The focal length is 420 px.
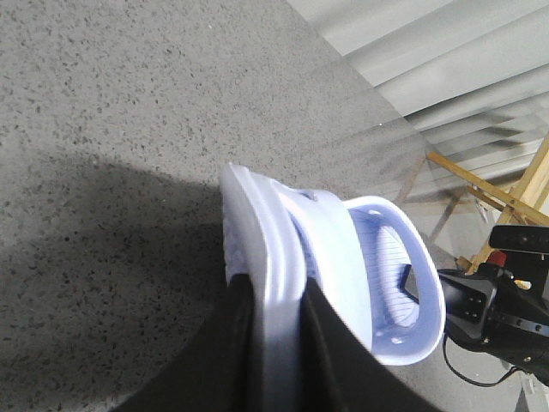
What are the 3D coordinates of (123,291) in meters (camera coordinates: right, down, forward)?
(-0.071, 0.048, 0.200)

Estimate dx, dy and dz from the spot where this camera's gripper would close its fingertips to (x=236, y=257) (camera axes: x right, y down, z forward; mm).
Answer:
(-10, -14, 2)

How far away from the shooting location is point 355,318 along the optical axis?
0.158 meters

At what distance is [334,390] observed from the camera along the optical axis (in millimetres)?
66

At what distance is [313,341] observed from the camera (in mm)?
84

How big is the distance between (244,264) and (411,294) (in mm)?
209

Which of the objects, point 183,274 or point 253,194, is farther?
point 183,274

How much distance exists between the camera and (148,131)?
0.788ft

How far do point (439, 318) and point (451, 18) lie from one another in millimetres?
462

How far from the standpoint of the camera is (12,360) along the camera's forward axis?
6.03 inches

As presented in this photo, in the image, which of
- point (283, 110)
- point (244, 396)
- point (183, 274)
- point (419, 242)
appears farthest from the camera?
point (283, 110)

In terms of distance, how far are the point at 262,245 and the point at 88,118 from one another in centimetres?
14.2

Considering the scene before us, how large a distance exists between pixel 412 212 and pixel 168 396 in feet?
2.266

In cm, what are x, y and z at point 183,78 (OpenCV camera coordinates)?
(-6.0, -7.3, 27.9)

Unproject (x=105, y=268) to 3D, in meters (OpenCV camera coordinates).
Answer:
(-0.077, 0.036, 0.195)

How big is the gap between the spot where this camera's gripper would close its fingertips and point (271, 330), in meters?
0.022

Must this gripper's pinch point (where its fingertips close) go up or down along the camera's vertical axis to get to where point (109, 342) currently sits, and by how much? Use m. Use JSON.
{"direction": "down", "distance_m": 0.034}

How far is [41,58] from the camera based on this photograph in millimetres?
195

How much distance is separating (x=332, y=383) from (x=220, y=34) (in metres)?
0.311

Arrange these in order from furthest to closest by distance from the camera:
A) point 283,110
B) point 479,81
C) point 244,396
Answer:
1. point 479,81
2. point 283,110
3. point 244,396

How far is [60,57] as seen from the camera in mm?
204

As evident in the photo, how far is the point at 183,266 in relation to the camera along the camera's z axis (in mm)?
236

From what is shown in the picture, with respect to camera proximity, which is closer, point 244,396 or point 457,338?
point 244,396

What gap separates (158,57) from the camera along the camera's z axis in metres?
0.264

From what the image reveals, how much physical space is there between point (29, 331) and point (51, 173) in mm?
65

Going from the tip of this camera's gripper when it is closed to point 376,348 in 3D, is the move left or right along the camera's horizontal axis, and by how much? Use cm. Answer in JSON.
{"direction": "right", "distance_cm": 5.9}

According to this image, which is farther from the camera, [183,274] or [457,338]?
[457,338]
